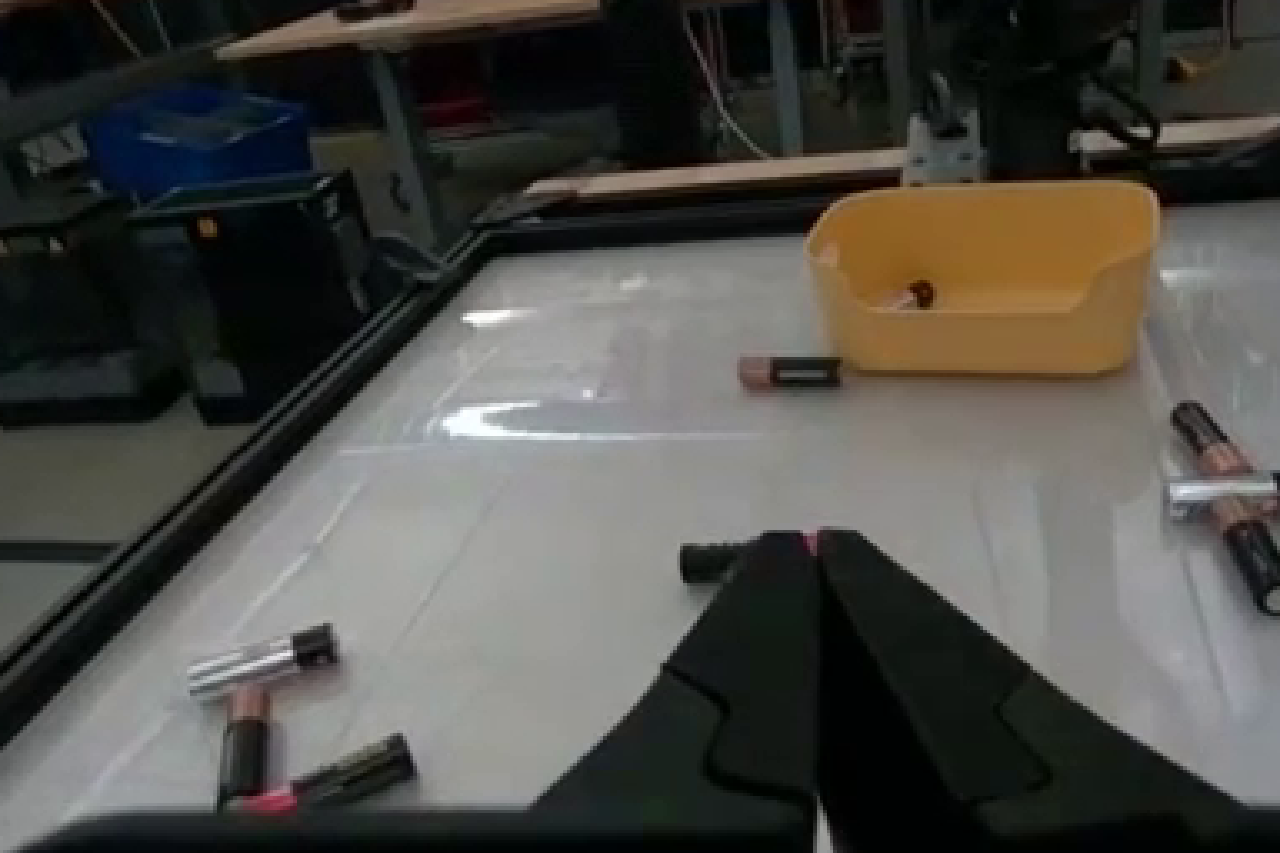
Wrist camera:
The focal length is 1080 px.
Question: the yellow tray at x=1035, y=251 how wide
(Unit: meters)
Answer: around 0.144 m

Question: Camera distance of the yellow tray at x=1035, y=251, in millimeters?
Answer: around 540 mm

